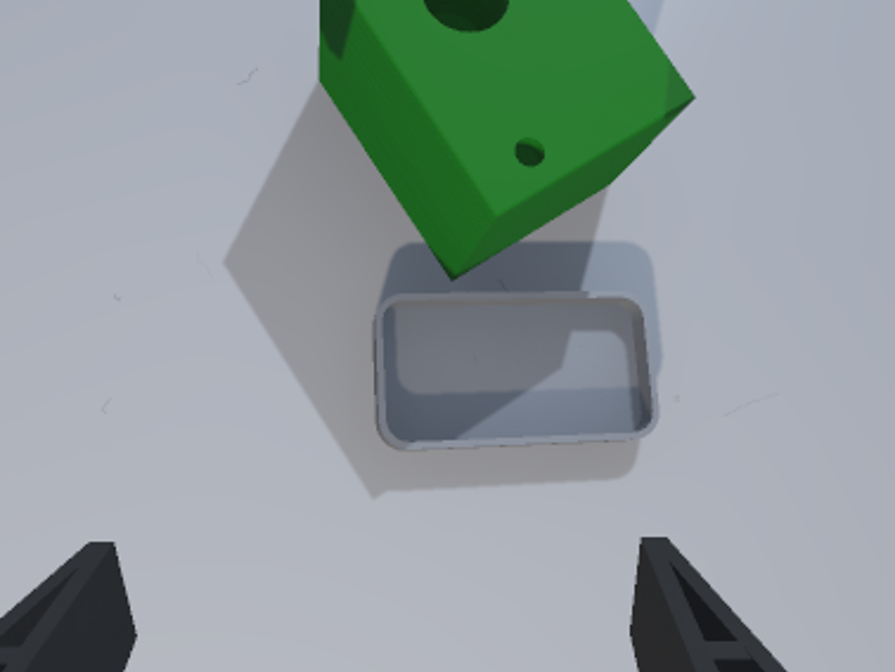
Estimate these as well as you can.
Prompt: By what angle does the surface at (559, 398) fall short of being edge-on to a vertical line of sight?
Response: 90°

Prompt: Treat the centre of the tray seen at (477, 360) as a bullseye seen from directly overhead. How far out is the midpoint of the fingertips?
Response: 64 millimeters

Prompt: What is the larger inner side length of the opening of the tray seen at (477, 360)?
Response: 73 millimeters

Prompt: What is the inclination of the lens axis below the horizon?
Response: 76°

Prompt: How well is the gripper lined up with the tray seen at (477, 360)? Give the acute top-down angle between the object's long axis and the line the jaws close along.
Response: 2°

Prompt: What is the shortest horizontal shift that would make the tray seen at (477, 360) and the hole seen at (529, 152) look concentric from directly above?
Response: 42 millimeters

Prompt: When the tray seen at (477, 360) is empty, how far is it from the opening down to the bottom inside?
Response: 8 millimeters

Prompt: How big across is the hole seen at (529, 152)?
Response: 7 millimeters

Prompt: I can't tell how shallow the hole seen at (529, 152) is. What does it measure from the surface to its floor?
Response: 5 millimeters

